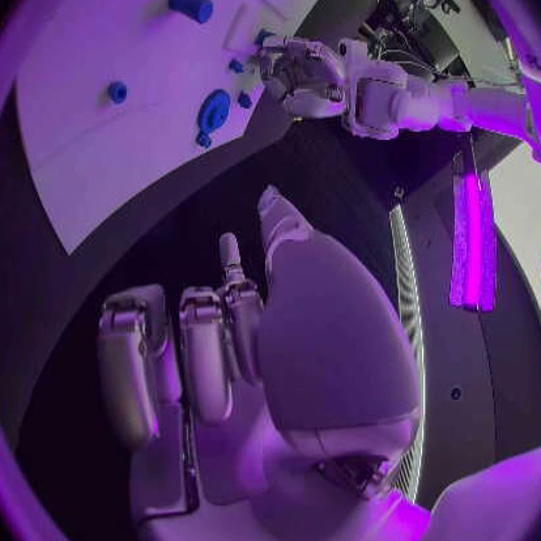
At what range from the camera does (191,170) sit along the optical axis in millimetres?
305

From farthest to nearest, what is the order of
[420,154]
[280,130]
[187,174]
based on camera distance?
[420,154] → [280,130] → [187,174]

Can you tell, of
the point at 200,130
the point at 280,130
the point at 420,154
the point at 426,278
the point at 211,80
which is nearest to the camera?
the point at 211,80

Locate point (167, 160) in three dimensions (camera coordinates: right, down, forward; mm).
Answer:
(-153, -130, 216)

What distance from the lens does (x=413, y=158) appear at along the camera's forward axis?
1.843 m

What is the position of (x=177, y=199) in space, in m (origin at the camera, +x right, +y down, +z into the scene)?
(-0.196, -0.119, 0.327)

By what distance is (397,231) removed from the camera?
6.389 ft

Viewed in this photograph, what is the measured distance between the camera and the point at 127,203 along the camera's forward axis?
19.4 centimetres

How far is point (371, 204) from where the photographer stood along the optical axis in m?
1.946

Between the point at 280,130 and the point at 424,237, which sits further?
the point at 424,237

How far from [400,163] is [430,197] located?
0.583 meters

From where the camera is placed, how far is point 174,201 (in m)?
0.323

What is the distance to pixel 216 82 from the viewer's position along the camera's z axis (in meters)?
0.184

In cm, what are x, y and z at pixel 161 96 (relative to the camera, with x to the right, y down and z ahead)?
(-11.6, -14.5, 12.9)

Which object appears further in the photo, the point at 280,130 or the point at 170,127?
the point at 280,130

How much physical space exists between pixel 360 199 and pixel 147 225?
2049 millimetres

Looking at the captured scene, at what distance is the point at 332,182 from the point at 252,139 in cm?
132.4

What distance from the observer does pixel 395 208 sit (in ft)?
6.948

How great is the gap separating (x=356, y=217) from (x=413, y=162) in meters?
1.534

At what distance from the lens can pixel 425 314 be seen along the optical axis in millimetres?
1184

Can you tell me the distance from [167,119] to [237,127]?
8.06 inches

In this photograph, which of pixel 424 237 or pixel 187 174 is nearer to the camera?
pixel 187 174

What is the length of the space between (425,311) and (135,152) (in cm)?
191.7
